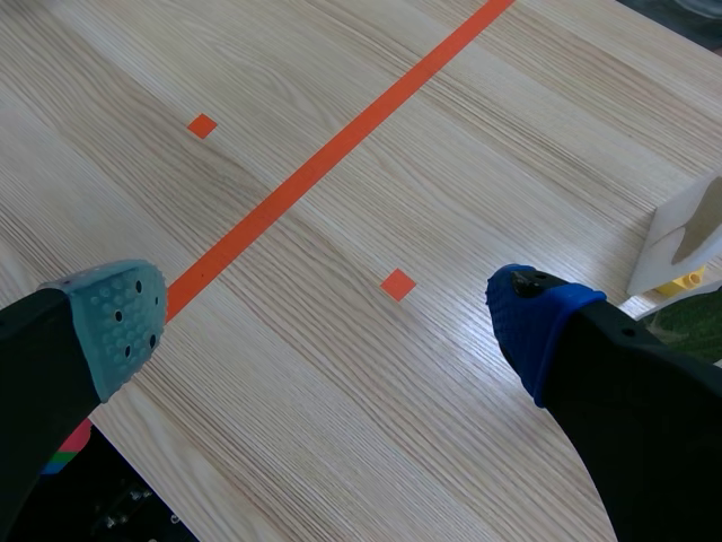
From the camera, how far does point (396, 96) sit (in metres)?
0.399

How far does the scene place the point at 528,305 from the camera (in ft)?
0.331

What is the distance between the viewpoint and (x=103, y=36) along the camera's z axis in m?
0.408

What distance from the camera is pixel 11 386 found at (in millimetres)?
74

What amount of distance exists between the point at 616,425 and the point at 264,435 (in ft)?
0.838

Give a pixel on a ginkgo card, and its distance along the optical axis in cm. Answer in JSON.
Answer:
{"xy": [688, 232], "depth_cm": 29.6}

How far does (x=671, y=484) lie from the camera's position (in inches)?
2.60

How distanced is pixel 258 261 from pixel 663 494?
0.300 m

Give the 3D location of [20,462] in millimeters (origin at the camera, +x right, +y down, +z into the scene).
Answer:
(-61, 34, 77)

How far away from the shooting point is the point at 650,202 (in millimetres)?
372

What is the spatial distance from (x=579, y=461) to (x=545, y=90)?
31.9 cm

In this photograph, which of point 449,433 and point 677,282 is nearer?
point 449,433

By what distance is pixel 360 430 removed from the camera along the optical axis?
0.296 m

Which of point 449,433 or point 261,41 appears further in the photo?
point 261,41

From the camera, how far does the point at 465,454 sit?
0.293m

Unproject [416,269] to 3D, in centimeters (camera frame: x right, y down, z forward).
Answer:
(3.8, 0.0, 34.0)

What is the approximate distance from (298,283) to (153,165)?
6.30 inches

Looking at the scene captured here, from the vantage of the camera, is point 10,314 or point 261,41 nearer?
point 10,314
